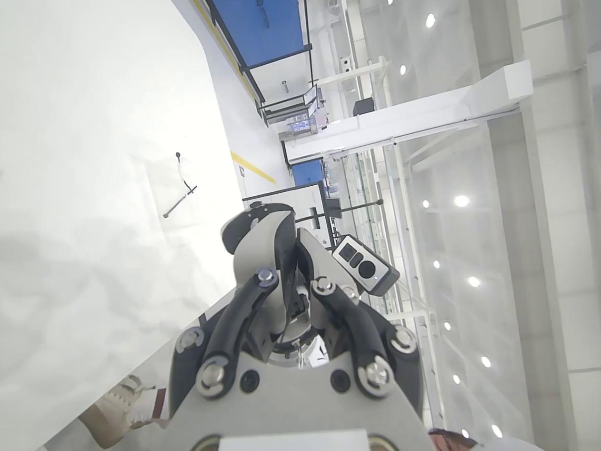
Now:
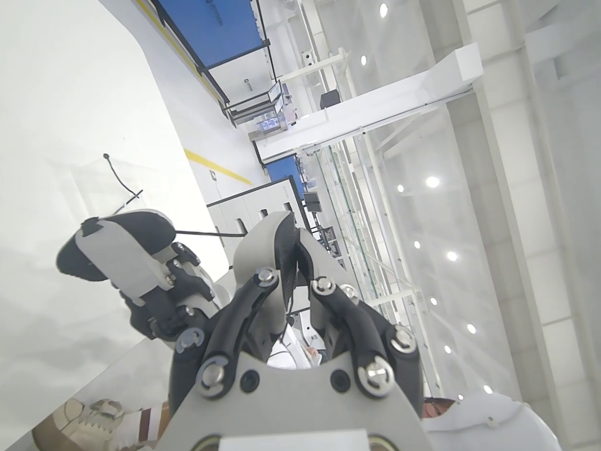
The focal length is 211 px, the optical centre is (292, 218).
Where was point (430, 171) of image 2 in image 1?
[460, 189]
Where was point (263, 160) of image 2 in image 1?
[289, 160]
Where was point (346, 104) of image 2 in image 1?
[380, 113]
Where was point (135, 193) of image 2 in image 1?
[190, 188]
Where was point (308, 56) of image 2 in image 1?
[346, 62]
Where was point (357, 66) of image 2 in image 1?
[395, 75]
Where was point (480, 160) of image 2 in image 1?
[519, 184]
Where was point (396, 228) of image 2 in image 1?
[416, 245]
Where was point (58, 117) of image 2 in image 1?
[140, 115]
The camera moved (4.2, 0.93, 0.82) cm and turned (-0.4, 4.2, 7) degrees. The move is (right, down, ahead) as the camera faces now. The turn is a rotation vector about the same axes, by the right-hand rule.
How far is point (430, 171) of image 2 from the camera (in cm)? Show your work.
Match in image 1: (460, 189)
Lens distortion: small
Corrected for the turn = (460, 189) rotated by (0.4, -4.2, -7) degrees = (432, 171)
Disparity in x = 432 - 430 = 2 px, too small to triangulate
Depth by eye ~ 340.8 cm
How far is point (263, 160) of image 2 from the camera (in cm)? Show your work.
Match in image 1: (289, 160)
Lens distortion: small
Corrected for the turn = (289, 160) rotated by (0.4, -4.2, -7) degrees = (266, 160)
Disparity in x = 266 - 263 = 3 px, too small to triangulate
Depth by eye ~ 341.1 cm
